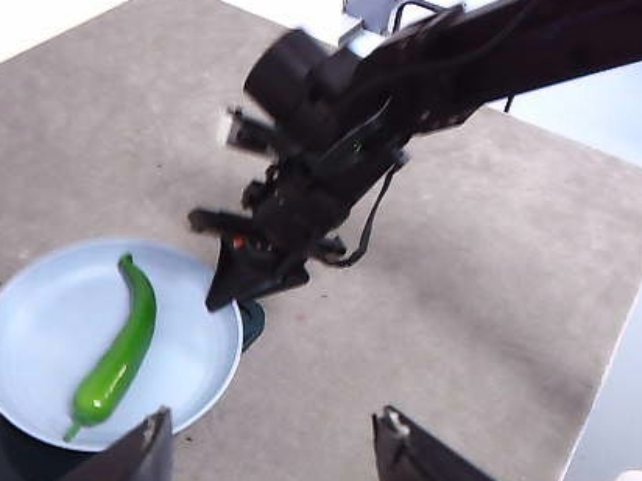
the point at (550, 438) z distance from camera (centimetres): 59
estimated 3D distance, the pepper near (116, 357) to the plate near (39, 326) (centimetres): 8
camera range to the point at (541, 294) (centimetres): 71
camera depth of the plate near (39, 326) (centimetres): 59
the pepper near (116, 357) z-depth (centimetres): 56
